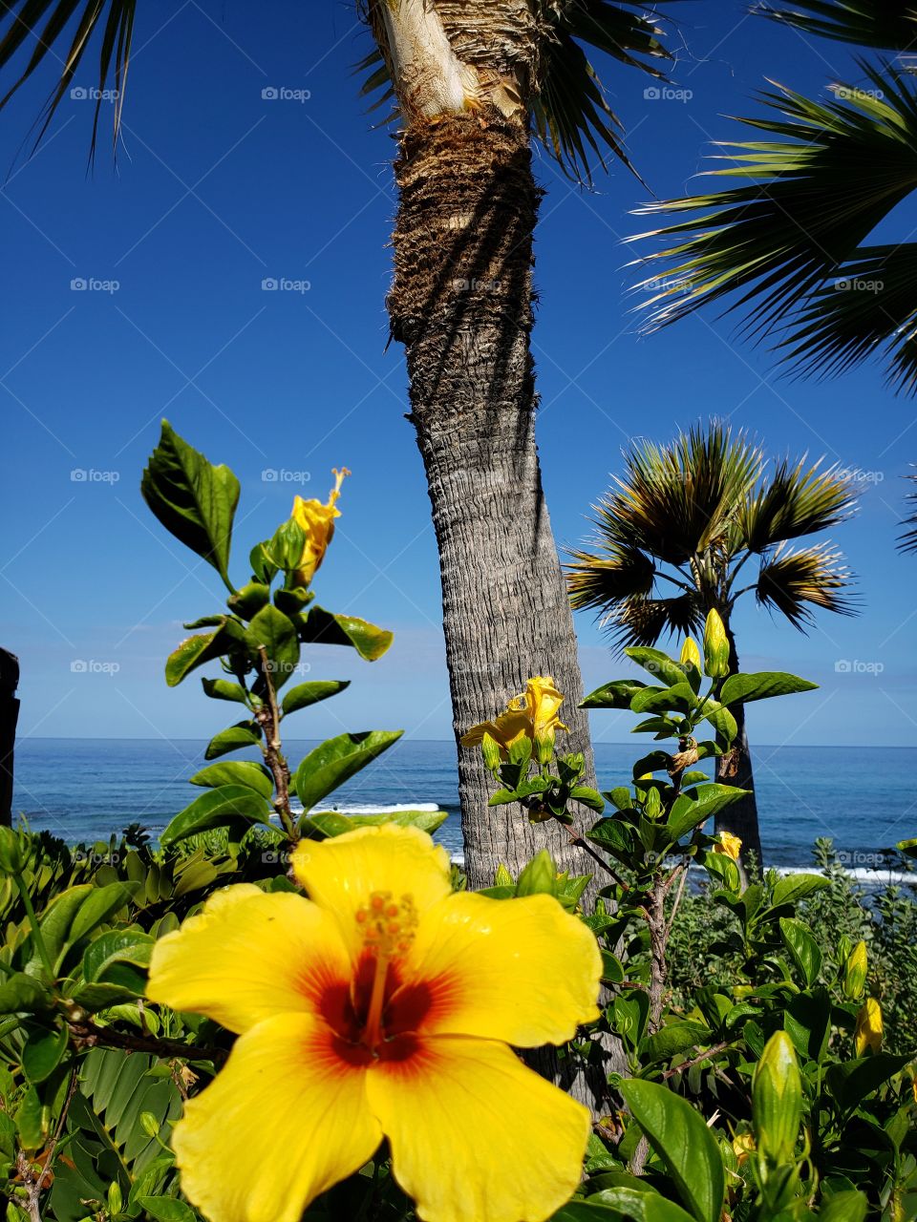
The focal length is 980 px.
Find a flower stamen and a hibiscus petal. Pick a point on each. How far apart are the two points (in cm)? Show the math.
Flower stamen: pixel (384, 948), depth ≈ 32.5 cm
Hibiscus petal: pixel (501, 970), depth ≈ 33.0 cm
Gap in the image plane ≈ 4.0 cm
Depth gap = 33.0 - 32.5 = 0.5 cm
Total distance = sqrt(gap in the image plane^2 + depth gap^2) = sqrt(4.0^2 + 0.5^2) = 4.0 cm
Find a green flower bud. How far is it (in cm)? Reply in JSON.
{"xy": [777, 1099], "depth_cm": 34.0}
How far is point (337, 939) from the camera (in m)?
0.340
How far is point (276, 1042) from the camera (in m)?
0.299
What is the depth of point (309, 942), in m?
0.336
